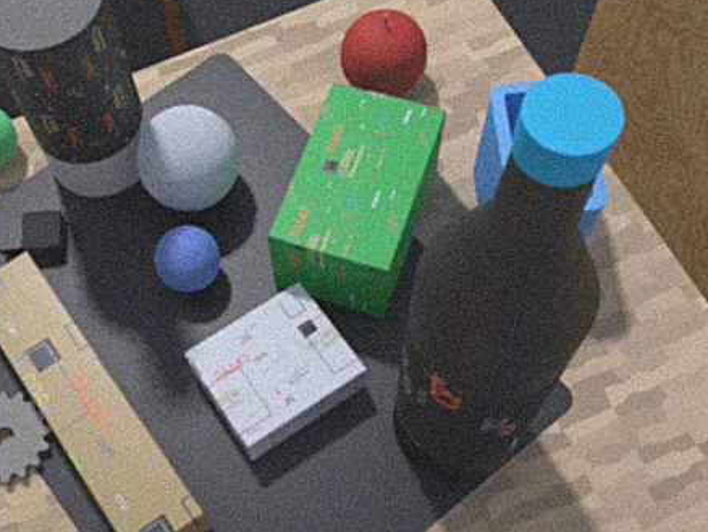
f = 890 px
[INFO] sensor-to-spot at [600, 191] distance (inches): 20.7
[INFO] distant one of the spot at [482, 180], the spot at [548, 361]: spot at [482, 180]
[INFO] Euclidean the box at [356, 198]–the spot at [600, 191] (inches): 5.5
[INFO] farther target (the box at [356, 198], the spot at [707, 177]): spot at [707, 177]
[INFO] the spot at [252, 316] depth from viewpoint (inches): 21.4
